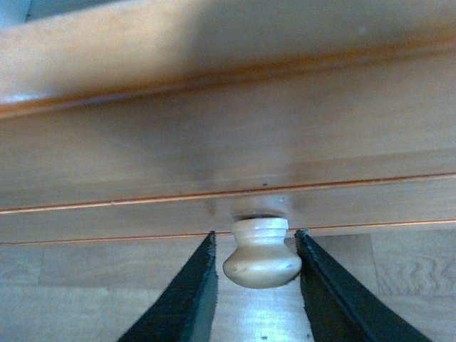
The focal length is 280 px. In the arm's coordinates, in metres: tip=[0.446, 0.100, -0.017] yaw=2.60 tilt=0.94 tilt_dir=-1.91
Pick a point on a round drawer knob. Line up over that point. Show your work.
Round drawer knob: at (261, 254)
Spot straight below the gripper: (250, 238)
Offset right in the picture ≈ 0.005 m
Offset up in the picture ≈ -0.007 m
Picture right, in the arm's axes = (cos(yaw), sin(yaw)) = (cos(2.60), sin(2.60)) = (-0.857, 0.516)
Picture up, in the arm's axes = (-sin(yaw), cos(yaw)) = (-0.516, -0.857)
Move = offset right * picture right + offset up * picture up = 0.005 * (-0.857, 0.516) + (-0.007) * (-0.516, -0.857) = (-0.001, 0.009) m
Goal = tip + move = (0.446, 0.100) + (-0.001, 0.009) = (0.445, 0.109) m
Distance to move = sqrt((-0.001)^2 + 0.009^2) = 0.009 m
Lined up to begin with (within 0.02 m)? 0.009 < 0.02, so yes
